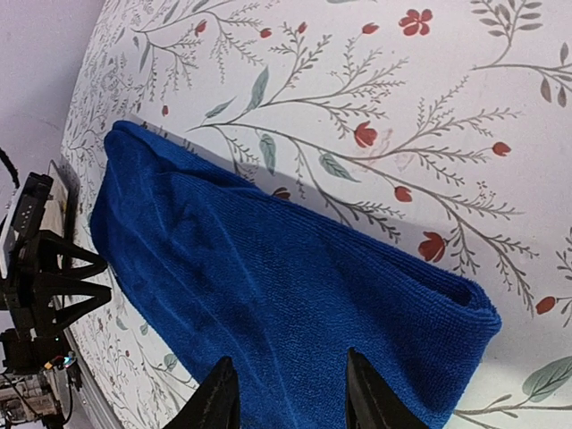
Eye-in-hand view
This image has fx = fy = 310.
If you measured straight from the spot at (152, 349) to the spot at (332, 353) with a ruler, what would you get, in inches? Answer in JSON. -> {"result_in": 7.5}
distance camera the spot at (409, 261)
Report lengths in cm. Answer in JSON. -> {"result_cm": 10.6}
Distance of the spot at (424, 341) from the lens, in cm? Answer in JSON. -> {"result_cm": 9.2}
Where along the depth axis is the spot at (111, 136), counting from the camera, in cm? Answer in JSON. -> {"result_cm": 25.5}
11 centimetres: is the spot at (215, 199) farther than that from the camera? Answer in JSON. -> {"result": true}
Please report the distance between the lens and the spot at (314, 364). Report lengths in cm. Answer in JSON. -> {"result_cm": 12.4}
